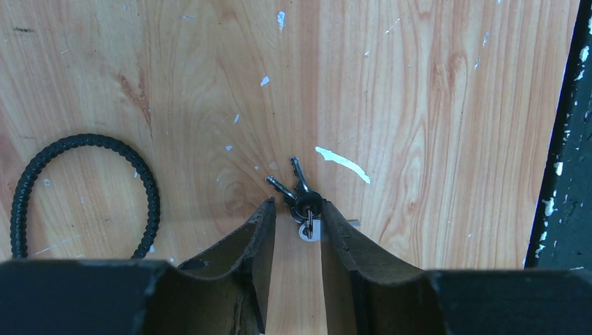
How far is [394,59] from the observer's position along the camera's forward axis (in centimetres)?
13.7

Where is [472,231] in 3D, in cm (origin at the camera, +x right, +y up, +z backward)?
(9.7, -3.4, -16.9)

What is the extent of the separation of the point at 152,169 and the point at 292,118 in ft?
0.23

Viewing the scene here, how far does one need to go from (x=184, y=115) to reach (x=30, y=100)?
6.4 centimetres

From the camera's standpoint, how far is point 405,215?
162 millimetres

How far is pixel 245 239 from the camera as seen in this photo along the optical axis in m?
0.09

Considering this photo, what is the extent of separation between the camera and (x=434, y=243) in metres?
0.17

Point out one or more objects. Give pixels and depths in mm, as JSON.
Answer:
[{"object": "key", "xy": [305, 202], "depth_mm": 150}, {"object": "desk", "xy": [433, 104], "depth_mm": 145}]

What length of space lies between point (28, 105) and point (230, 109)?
85mm

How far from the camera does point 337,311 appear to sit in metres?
0.08

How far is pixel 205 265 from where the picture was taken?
2.80 inches

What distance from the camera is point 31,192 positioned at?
0.456 feet

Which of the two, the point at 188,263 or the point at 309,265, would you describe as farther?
the point at 309,265

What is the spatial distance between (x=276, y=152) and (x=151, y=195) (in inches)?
2.43

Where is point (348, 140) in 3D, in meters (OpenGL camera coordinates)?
(0.022, 0.014, -0.146)

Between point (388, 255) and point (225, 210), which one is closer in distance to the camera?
point (388, 255)

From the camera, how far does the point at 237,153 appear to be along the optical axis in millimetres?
143
